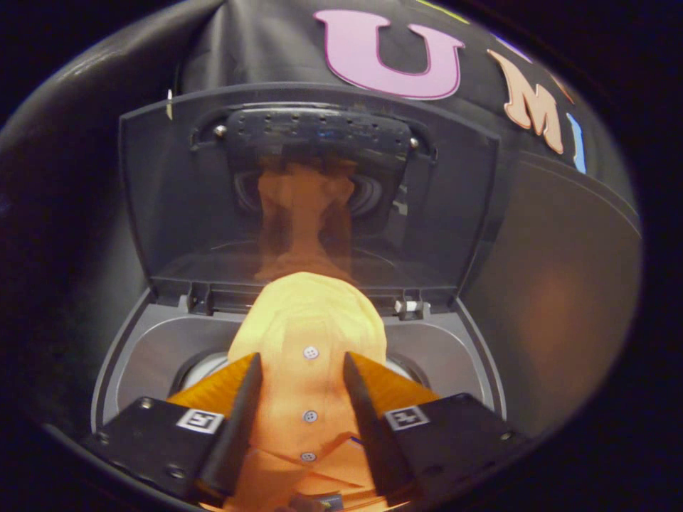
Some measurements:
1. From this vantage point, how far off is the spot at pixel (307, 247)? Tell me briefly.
The camera is separated from the spot at pixel (307, 247) by 8.1 inches.
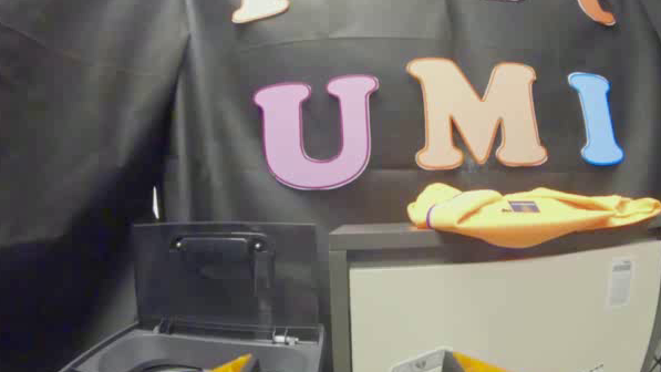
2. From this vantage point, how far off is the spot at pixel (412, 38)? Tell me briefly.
The camera is separated from the spot at pixel (412, 38) by 32.9 inches.
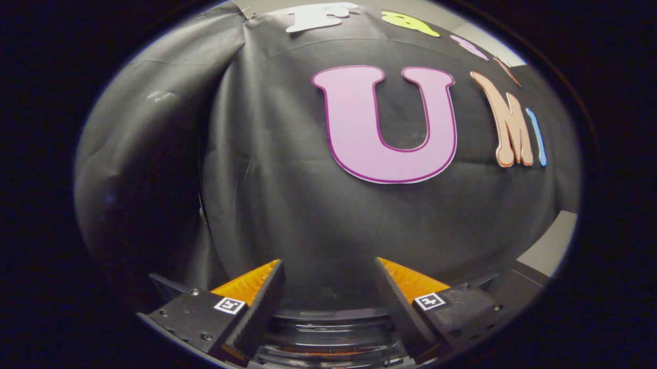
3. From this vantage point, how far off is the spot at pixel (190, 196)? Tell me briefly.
The camera is separated from the spot at pixel (190, 196) by 10.0 inches.
